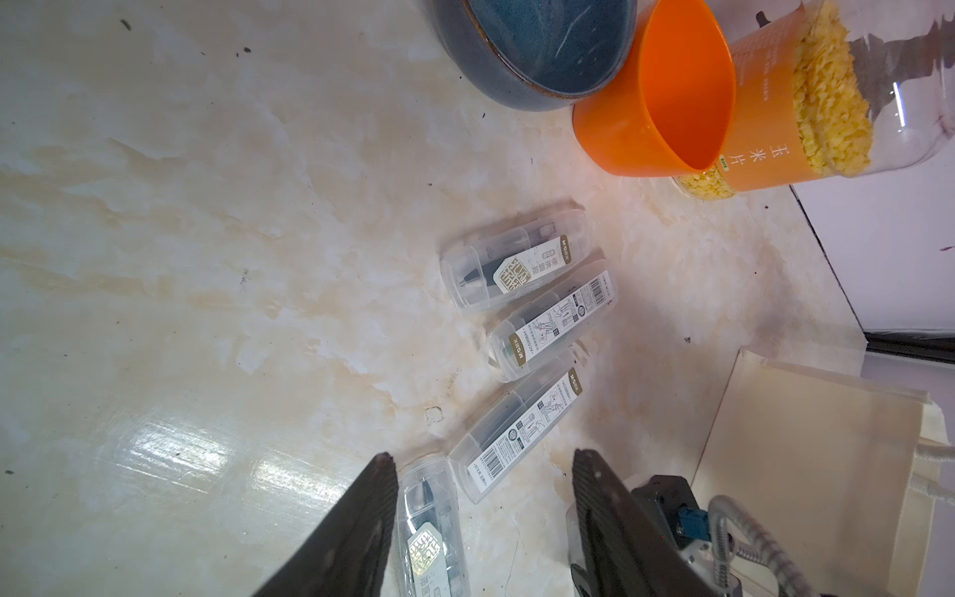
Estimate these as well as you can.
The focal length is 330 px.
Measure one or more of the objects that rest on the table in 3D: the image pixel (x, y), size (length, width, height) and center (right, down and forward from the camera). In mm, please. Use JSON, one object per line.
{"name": "clear plastic case", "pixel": [482, 274], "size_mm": [129, 44, 19], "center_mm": [35, -30, 252]}
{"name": "clear plastic case", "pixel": [513, 426], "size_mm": [143, 40, 19], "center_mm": [40, 77, 263]}
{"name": "clear plastic case", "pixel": [540, 329], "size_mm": [125, 42, 20], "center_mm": [59, 13, 268]}

